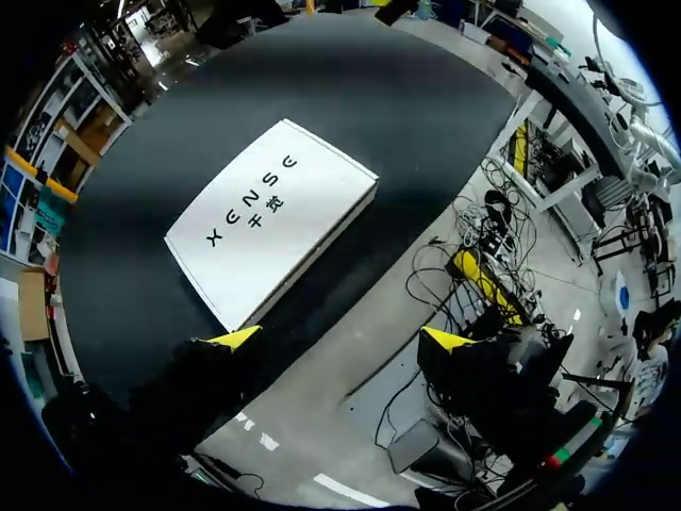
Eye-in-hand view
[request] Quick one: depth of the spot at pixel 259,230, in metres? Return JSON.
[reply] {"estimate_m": 0.194}
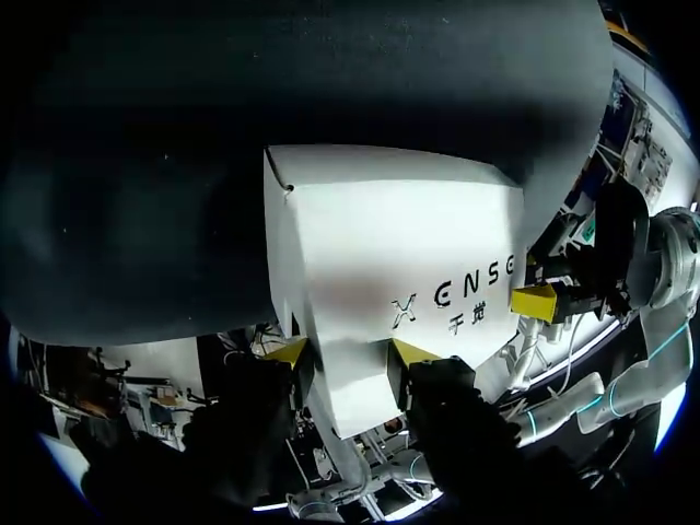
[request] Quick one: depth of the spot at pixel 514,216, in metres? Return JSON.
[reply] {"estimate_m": 0.144}
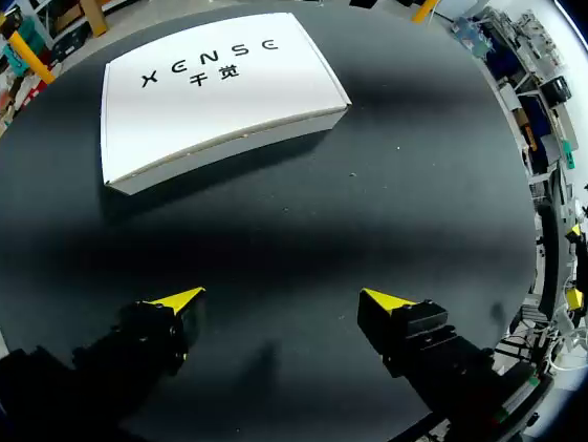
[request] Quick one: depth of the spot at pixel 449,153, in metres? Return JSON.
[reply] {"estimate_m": 0.230}
